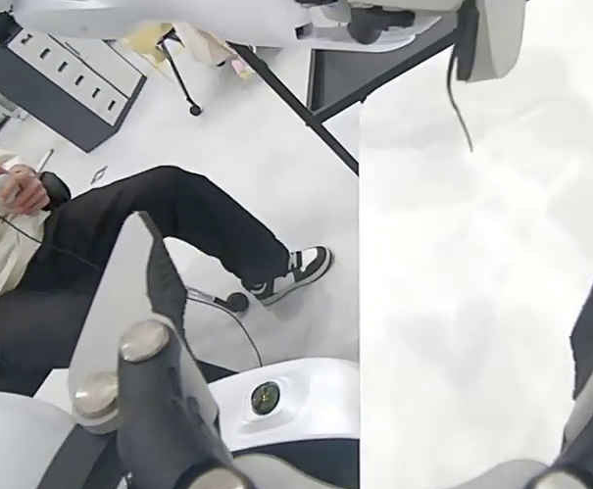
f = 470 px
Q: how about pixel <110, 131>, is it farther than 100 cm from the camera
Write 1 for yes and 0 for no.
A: 1
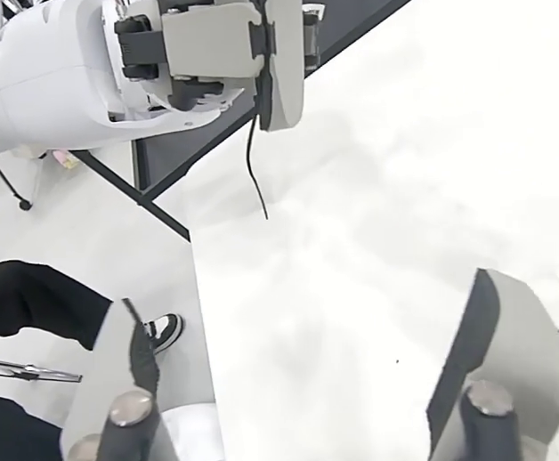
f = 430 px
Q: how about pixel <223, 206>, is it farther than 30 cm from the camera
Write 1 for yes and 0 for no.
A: 1
